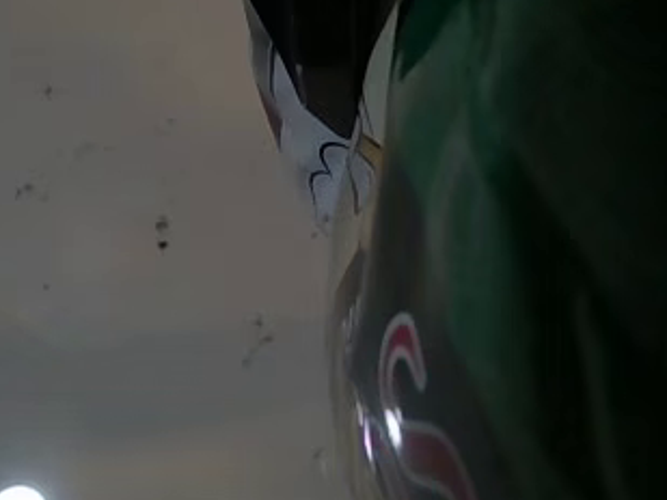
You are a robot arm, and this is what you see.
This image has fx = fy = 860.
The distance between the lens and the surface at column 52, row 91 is 22 inches.
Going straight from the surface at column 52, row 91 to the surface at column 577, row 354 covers 22 inches.
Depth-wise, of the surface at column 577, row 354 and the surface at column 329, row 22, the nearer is the surface at column 577, row 354.
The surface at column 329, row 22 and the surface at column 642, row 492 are 2 inches apart.
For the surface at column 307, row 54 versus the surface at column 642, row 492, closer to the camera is the surface at column 642, row 492.
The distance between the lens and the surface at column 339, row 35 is 3 inches.
